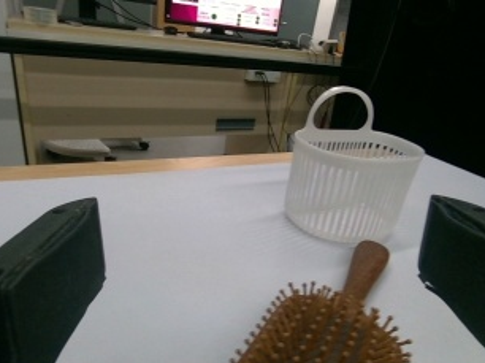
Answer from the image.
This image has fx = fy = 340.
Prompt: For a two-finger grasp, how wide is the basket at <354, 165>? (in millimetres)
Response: approximately 119 millimetres

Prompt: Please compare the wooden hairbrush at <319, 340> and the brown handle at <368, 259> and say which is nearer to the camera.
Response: the wooden hairbrush

